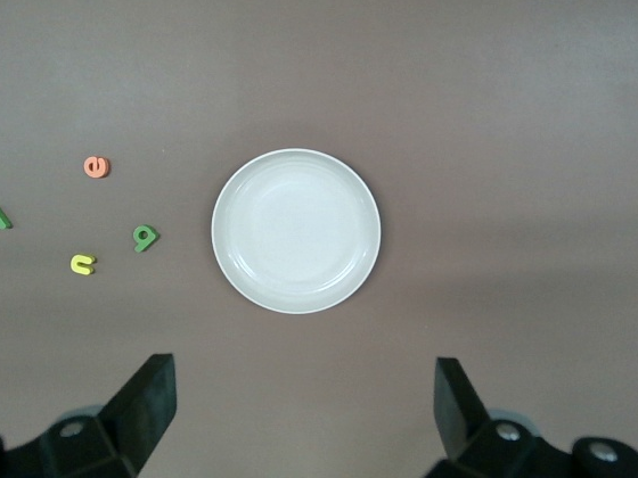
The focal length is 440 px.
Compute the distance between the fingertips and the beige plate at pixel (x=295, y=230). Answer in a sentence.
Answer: Right now, the beige plate at pixel (x=295, y=230) is 37.8 cm from the gripper tips.
